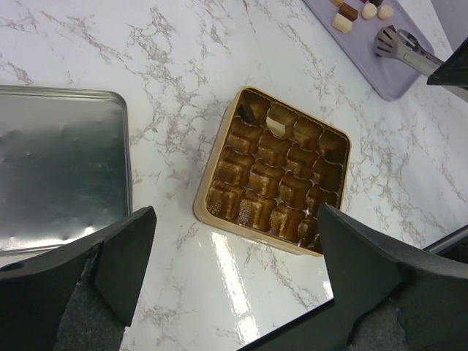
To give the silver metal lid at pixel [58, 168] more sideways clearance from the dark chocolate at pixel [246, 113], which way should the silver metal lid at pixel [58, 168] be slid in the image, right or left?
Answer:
left
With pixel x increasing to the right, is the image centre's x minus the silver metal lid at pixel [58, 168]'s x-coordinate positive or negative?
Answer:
positive
